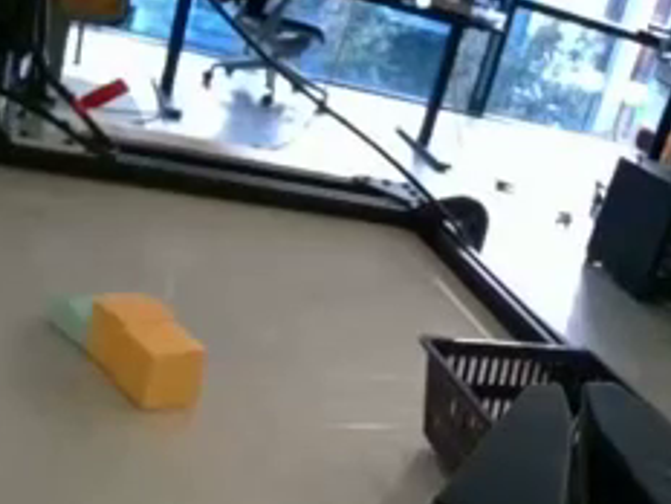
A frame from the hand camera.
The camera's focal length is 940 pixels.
Check whether the distance from the camera to point (516, 85) is below 2000 mm. Reply YES or NO.
NO.
distance from camera to point (134, 386)? Answer in millimeters. No need to be exact.
Around 456 mm.
depth of point (299, 175)
Answer in millimeters. No need to be exact.
Around 831 mm.
